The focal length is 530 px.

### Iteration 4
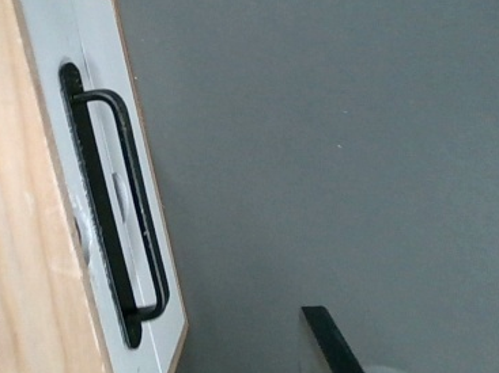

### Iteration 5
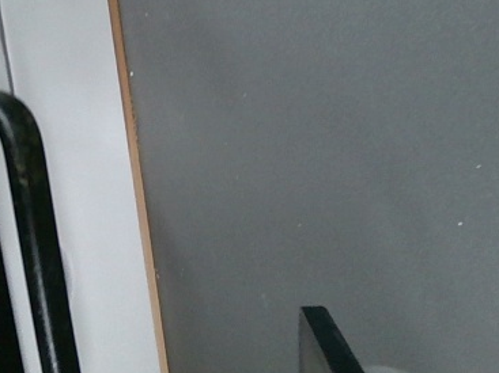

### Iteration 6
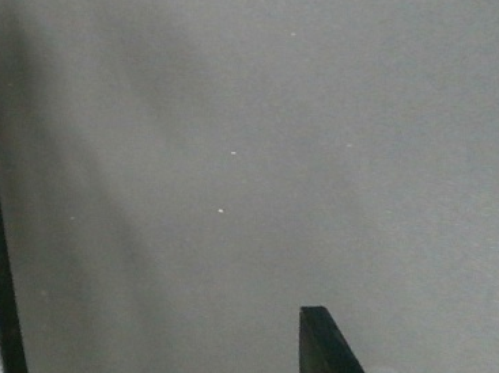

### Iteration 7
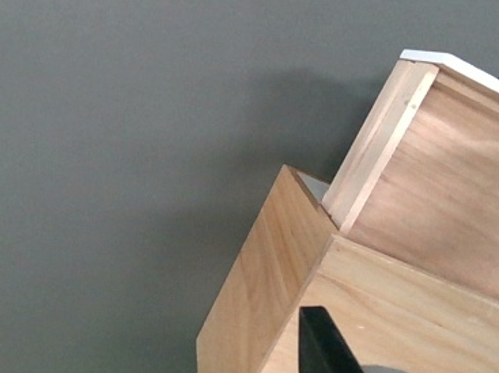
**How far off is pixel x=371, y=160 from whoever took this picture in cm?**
46.3 centimetres

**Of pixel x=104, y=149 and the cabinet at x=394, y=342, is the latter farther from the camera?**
Nope

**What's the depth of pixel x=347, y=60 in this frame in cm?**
59.5 centimetres

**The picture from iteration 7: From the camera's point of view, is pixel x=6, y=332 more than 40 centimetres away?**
Yep

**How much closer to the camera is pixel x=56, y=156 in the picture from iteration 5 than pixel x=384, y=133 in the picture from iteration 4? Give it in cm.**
26.7 centimetres

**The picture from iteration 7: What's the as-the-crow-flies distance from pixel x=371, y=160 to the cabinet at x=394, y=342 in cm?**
15.1 centimetres

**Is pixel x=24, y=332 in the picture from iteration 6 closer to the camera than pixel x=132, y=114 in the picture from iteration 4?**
Yep

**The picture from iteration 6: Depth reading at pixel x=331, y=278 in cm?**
29.1 centimetres

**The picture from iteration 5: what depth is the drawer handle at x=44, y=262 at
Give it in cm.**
15.9 centimetres

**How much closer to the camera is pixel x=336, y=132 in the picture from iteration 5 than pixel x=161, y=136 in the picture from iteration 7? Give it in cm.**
30.2 centimetres

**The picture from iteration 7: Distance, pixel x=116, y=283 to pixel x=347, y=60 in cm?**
38.4 centimetres

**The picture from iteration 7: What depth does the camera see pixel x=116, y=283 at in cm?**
65.3 centimetres

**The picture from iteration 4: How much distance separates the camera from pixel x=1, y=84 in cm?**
27.8 centimetres

